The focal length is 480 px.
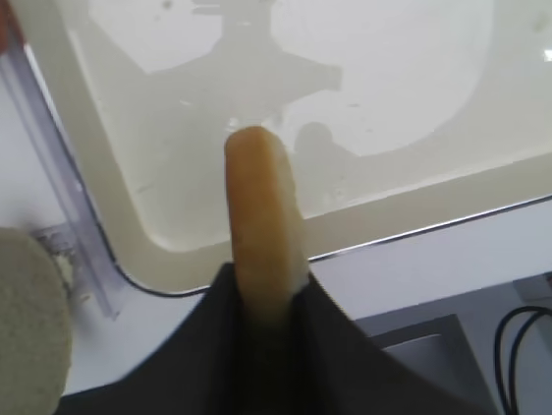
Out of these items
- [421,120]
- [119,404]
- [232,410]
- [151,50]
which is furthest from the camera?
[421,120]

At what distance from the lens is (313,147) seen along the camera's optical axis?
0.750 ft

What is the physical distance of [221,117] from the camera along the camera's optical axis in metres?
0.219

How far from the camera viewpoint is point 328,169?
23.4 centimetres

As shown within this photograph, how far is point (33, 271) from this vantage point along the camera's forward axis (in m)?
0.221

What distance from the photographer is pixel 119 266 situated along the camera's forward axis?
0.220m

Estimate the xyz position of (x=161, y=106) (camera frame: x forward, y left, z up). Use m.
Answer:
(0.216, 0.052, 0.046)

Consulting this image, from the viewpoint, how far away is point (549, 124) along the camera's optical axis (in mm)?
232

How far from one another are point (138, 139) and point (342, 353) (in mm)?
171

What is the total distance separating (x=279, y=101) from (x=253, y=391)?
0.145 m

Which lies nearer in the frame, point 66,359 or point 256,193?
point 256,193

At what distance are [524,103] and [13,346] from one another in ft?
0.817

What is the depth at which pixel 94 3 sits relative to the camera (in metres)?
0.196

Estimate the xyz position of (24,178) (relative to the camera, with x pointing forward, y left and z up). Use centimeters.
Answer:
(22.7, 12.0, 1.4)

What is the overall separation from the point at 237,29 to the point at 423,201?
11.9 cm

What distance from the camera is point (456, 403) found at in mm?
63

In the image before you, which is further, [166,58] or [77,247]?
[77,247]

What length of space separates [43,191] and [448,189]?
0.642 ft

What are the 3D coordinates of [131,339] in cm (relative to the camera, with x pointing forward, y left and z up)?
(27.0, 8.1, -7.3)

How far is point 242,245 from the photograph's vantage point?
0.102 metres

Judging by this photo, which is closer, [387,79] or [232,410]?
[232,410]

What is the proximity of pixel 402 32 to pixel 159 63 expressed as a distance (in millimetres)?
106

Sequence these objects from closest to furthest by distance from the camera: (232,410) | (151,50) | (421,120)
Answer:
(232,410) → (151,50) → (421,120)
